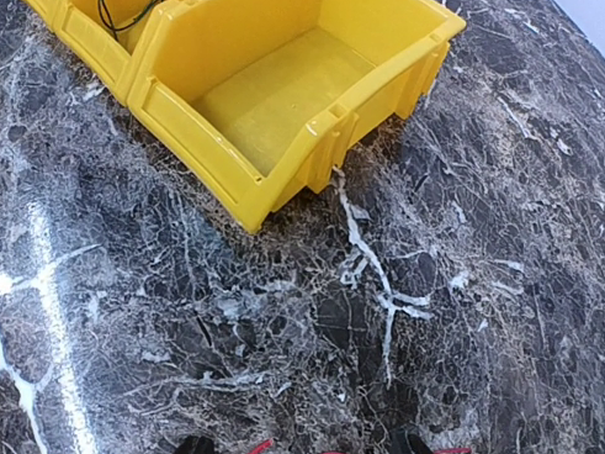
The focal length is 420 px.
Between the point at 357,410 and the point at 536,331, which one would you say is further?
the point at 536,331

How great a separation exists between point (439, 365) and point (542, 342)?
0.076m

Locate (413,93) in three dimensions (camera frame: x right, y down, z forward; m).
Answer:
(0.070, -0.085, 0.254)

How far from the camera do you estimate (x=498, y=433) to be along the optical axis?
0.208m

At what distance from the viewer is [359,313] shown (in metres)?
0.231

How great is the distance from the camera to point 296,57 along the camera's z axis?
30.2 centimetres

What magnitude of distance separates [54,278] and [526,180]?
0.325 meters

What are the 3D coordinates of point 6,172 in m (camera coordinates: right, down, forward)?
(-0.209, -0.041, 0.248)

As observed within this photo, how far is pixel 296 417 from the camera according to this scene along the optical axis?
20.5 centimetres

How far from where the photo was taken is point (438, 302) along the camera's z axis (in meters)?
0.238

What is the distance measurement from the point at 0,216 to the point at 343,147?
227mm

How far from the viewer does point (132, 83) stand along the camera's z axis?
0.232m

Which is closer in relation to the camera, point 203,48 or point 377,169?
point 203,48

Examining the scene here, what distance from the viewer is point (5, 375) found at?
195 mm

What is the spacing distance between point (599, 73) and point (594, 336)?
0.287m

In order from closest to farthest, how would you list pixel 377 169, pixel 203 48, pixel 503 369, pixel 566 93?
pixel 503 369 → pixel 203 48 → pixel 377 169 → pixel 566 93

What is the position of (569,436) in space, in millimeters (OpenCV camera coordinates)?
(170, 130, 208)

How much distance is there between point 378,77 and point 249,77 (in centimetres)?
12.0

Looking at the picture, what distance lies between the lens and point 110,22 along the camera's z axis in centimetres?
29.6

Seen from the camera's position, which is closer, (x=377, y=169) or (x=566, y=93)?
(x=377, y=169)

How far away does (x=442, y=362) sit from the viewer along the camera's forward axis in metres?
0.223

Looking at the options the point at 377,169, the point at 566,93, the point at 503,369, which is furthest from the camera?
the point at 566,93

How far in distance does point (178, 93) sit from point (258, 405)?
0.640 ft
